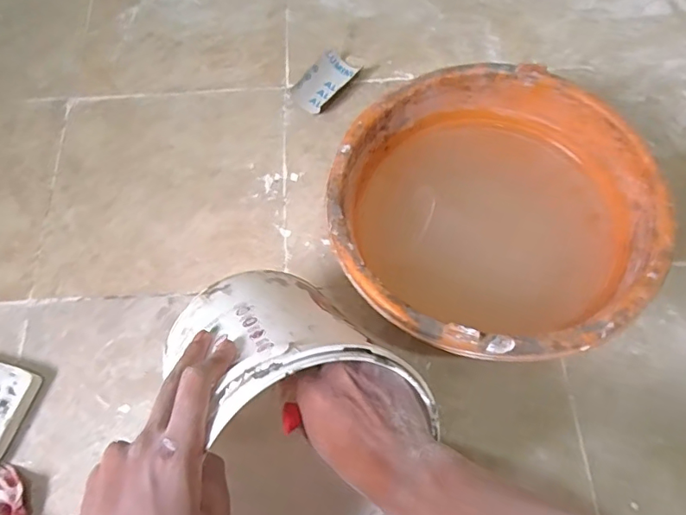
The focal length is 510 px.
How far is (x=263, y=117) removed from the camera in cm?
67.6

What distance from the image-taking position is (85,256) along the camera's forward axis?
1.985ft

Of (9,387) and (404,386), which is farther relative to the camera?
(9,387)

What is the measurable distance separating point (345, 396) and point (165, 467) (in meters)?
0.118

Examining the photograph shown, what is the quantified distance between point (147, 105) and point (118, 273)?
0.239m

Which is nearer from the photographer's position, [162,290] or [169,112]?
[162,290]

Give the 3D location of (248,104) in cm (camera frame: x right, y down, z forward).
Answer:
(-12.8, -20.6, 68.2)

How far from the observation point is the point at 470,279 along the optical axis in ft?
1.612

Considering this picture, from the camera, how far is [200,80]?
703 mm

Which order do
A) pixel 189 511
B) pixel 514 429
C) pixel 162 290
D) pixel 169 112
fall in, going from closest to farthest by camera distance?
pixel 189 511 < pixel 514 429 < pixel 162 290 < pixel 169 112

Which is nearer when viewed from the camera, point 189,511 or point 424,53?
point 189,511

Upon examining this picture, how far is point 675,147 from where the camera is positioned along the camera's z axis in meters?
0.640

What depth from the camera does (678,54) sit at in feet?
2.298

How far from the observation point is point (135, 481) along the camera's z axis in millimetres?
279

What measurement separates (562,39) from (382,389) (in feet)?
1.989

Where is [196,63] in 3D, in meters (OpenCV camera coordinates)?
(-0.206, -0.273, 0.712)

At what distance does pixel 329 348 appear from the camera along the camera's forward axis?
0.317 m

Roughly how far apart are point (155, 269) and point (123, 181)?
13.2 centimetres

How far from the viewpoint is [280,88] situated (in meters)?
0.694

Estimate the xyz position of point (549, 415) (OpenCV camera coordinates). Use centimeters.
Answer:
(21.4, 16.3, 52.4)

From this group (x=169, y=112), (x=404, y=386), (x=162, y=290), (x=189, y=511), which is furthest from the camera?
(x=169, y=112)

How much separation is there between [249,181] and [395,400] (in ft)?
1.269

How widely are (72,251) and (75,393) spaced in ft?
0.555
